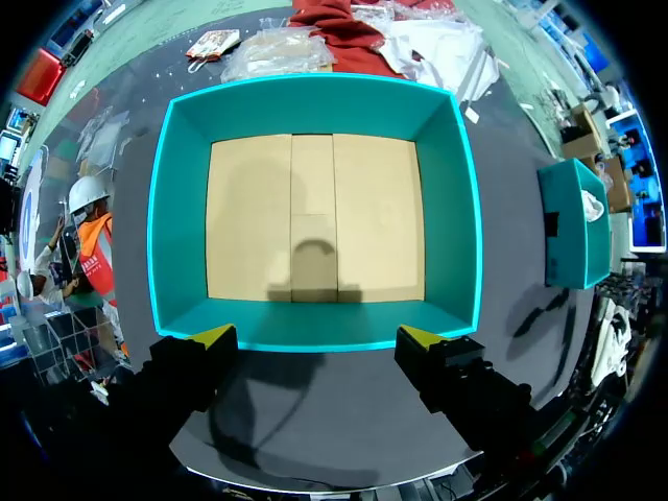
Compared with point column 461, row 171, point column 333, row 412 is farther from the lens by 12.2 centimeters.
From the camera's viewpoint, the farther of point column 460, row 218 and point column 361, row 211 is point column 361, row 211.
Measured from the camera, point column 272, row 139 is 32.1 centimeters away.
Seen from the camera, point column 316, row 307 lies at a depth of 30.6 centimeters.
In the real scene, point column 333, row 412 and point column 316, row 307 are separated by 23.1 centimeters, point to point.
